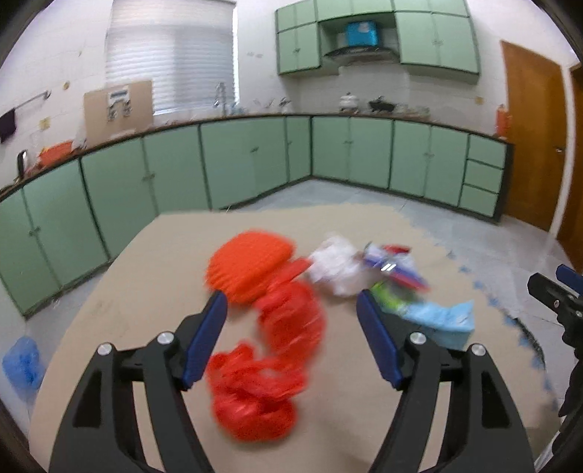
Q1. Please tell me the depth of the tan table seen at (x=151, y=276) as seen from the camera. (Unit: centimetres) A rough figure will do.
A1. The camera is 30 cm from the tan table seen at (x=151, y=276).

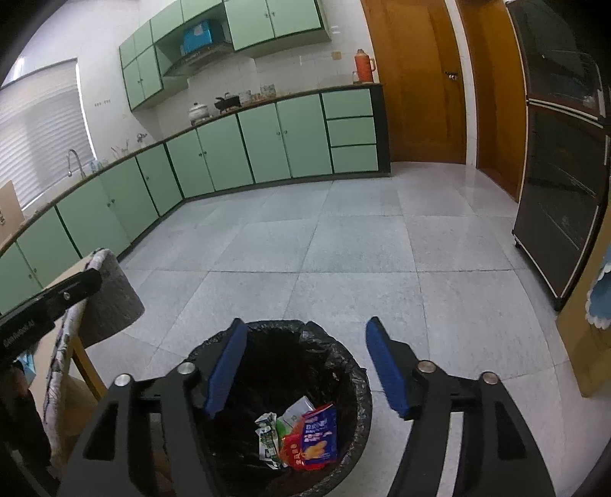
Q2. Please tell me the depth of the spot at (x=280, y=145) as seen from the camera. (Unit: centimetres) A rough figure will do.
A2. The camera is 180 cm from the spot at (x=280, y=145).

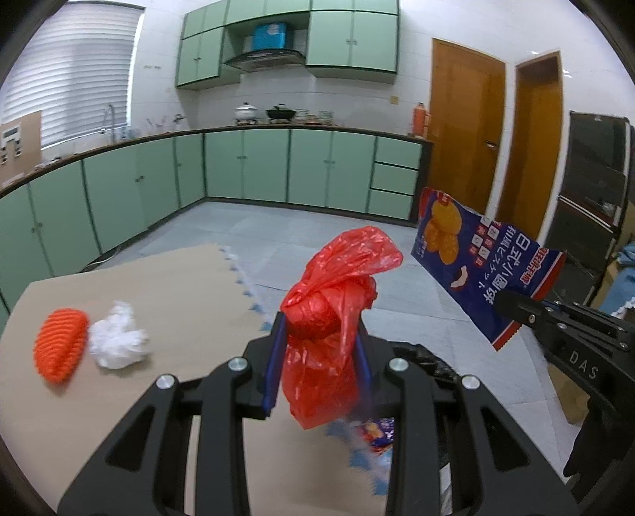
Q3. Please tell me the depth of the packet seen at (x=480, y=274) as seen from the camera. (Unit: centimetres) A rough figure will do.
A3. The camera is 15 cm from the packet seen at (x=480, y=274).

